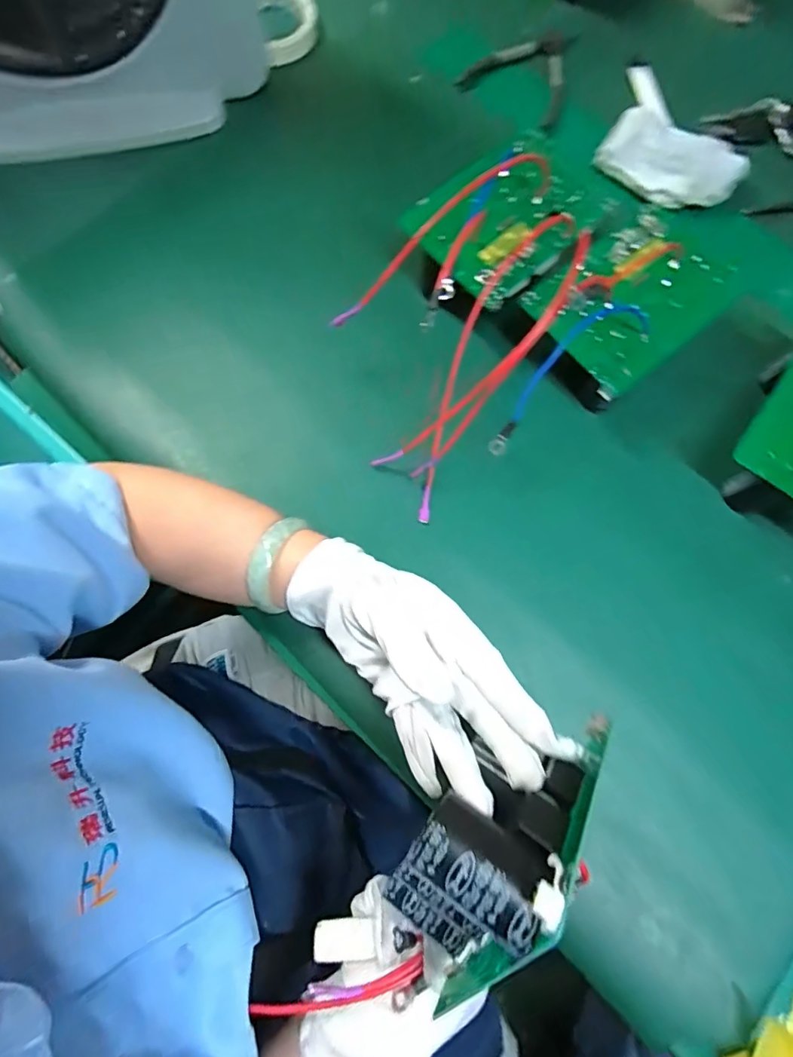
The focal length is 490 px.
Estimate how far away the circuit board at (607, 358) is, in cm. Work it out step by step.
Edge pixels: (370, 465), (701, 243)
Real span ≈ 32.1 cm
Apparent span = √((701 - 370)² + (465 - 243)²) = 399 px
Distance from the camera = focal length · real span / apparent span = 490 · 32.1 / 399 = 39.4 cm
